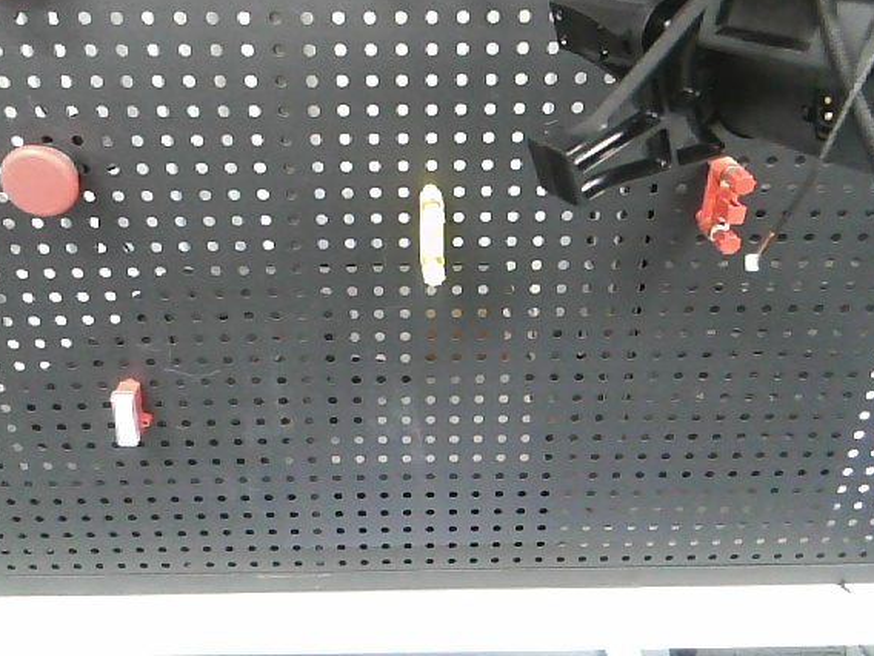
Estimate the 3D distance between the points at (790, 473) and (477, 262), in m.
0.27
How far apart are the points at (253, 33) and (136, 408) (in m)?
0.24
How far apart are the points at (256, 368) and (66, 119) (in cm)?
17.9
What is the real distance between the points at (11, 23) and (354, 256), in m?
0.21
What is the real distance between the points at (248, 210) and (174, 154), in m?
0.05
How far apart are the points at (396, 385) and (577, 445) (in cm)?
12.9
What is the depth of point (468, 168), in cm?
42.3
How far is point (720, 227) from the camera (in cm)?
40.9
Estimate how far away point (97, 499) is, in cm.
52.0
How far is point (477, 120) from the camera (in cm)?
41.2
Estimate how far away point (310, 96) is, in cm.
40.3
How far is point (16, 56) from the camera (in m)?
0.39
